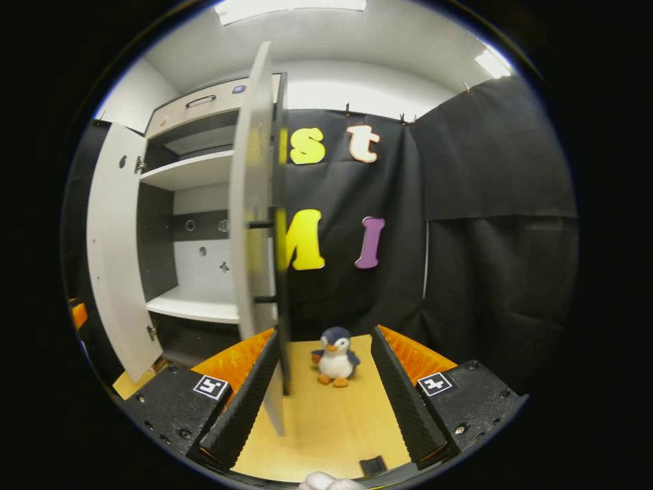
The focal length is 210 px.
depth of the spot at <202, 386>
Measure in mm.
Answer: 53 mm
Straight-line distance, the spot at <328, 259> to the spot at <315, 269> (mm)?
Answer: 88 mm
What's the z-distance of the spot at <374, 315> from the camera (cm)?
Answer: 113.4 cm
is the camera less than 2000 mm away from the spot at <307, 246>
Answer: Yes
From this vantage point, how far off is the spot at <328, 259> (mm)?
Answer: 1081 mm
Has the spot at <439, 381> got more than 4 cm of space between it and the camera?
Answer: Yes
